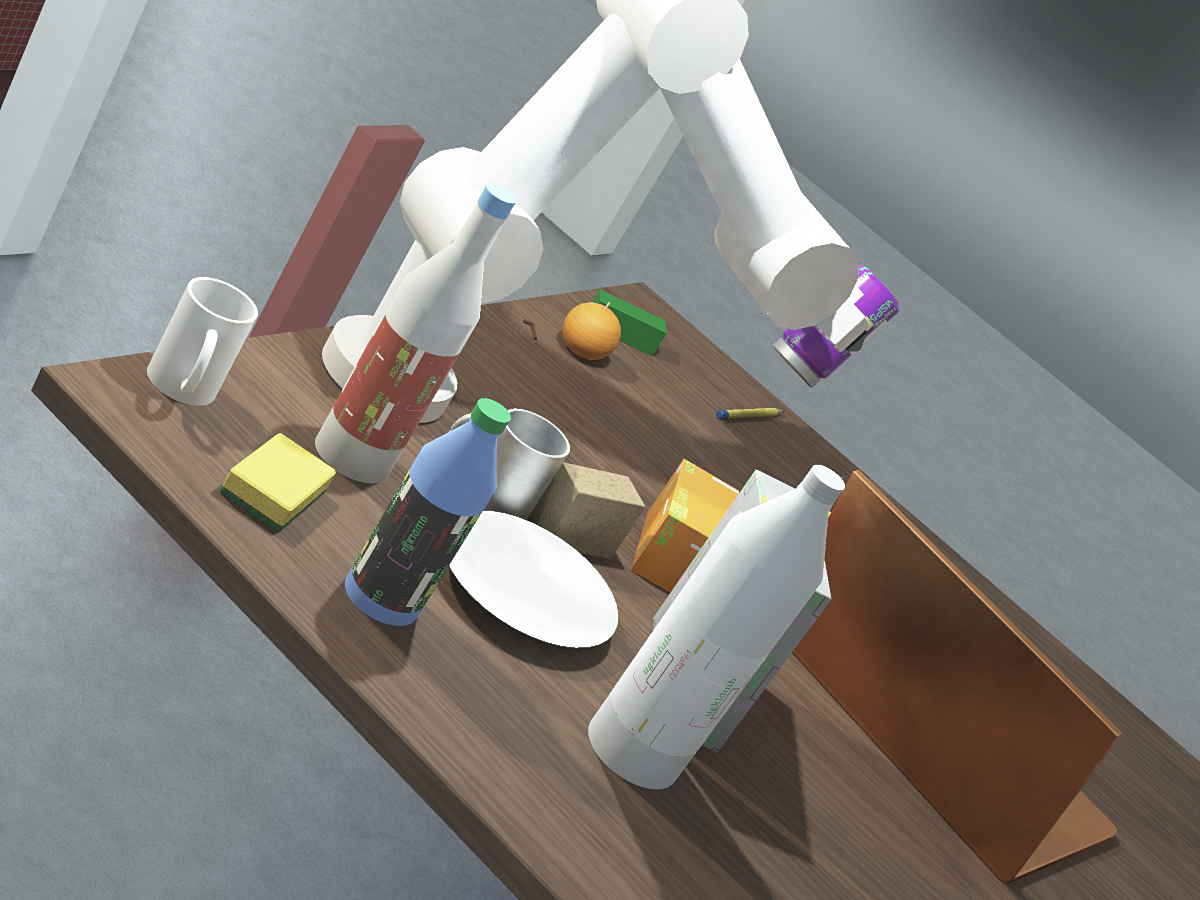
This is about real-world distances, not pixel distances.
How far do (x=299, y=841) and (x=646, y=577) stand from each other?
109.5 centimetres

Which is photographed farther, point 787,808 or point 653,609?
point 653,609

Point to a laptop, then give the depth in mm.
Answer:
[955,692], 1747 mm

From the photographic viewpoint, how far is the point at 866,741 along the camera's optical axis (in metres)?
1.836

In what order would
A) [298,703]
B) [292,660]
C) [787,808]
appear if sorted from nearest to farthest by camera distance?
[292,660] → [787,808] → [298,703]

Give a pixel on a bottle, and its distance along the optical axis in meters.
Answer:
(716, 634), 1.514 meters

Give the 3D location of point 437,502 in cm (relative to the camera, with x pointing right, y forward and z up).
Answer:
(-13.1, 152.8, -4.2)

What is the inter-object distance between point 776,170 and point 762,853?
649 mm

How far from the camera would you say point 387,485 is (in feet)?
5.782

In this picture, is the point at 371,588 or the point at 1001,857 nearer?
the point at 371,588

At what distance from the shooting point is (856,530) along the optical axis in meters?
1.796

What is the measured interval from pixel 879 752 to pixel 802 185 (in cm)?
491.8

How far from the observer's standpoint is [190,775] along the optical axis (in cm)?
274.0

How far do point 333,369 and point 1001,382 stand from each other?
173.26 inches

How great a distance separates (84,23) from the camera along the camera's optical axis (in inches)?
132.71

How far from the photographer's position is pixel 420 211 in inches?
71.12

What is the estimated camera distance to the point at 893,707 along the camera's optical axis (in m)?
1.811

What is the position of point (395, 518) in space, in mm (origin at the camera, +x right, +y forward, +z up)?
(-167, 1552, -56)

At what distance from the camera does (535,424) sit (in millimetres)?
1830
